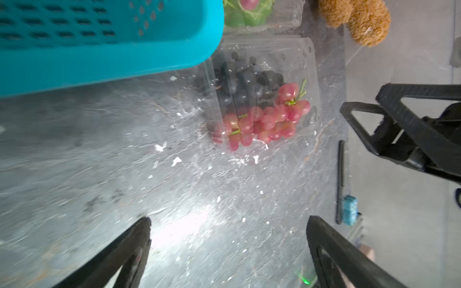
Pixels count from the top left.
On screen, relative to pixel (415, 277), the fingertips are higher.
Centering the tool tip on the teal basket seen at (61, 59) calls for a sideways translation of 64 mm to the left.
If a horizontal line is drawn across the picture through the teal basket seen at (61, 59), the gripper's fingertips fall below it.
